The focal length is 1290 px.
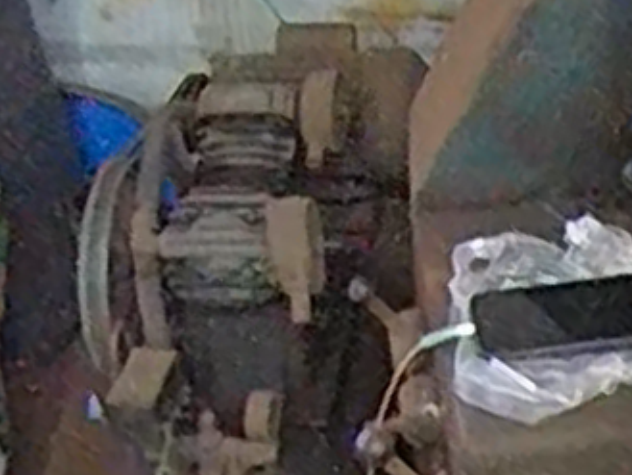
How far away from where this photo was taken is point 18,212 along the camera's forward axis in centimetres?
182.1

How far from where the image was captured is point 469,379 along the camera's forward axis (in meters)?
0.997

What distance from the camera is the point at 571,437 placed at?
986mm

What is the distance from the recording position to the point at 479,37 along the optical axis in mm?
1201

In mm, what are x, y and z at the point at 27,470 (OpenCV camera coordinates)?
(-398, 320, 1853)

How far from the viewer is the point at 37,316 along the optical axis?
1888 mm

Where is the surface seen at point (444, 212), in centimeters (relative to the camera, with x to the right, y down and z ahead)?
(12.1, -2.4, 121.0)

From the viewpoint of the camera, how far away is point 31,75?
2.088 meters

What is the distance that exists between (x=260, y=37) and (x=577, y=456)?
4.503ft

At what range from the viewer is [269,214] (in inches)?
51.66

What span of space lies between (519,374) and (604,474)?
10.1cm

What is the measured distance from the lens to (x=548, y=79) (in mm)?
1169

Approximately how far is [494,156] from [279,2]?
3.160 ft

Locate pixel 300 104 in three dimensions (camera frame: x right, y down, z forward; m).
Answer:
(-0.017, -0.154, 1.500)

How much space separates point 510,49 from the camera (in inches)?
45.75

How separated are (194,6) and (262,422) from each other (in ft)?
3.317
